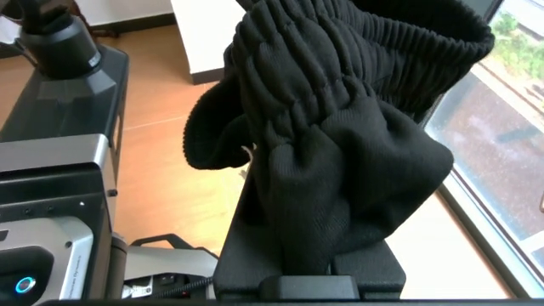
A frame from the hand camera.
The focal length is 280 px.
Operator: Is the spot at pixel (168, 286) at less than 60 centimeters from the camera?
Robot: No.
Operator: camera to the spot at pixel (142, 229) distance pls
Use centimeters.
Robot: 108.1 centimeters.
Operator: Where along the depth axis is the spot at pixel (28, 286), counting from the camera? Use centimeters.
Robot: 27.5 centimeters.
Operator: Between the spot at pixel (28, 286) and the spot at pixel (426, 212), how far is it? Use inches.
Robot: 47.7 inches.
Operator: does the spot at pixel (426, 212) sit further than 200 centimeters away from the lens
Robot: No.
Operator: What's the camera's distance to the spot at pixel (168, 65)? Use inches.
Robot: 65.0 inches.
